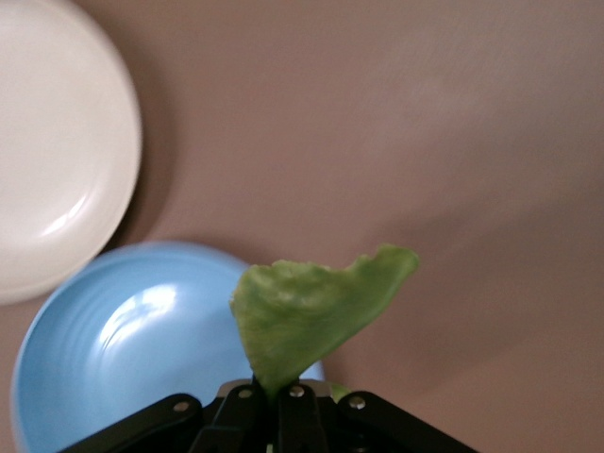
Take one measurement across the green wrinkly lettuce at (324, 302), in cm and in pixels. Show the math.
Real size ≈ 3.4 cm
Edge pixels: (294, 262), (351, 337)
Apparent size = √((351 − 294)² + (337 − 262)²) = 94 px
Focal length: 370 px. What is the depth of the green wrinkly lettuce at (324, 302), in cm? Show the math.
Distance = focal length × real size ÷ apparent size = 370 × 3.4 ÷ 94 = 13.4 cm
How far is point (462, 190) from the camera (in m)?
0.235
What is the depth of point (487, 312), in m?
0.238
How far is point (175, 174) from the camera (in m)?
0.244
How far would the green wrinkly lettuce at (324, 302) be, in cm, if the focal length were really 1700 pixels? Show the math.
Distance = focal length × real size ÷ apparent size = 1700 × 3.4 ÷ 94 = 61.5 cm
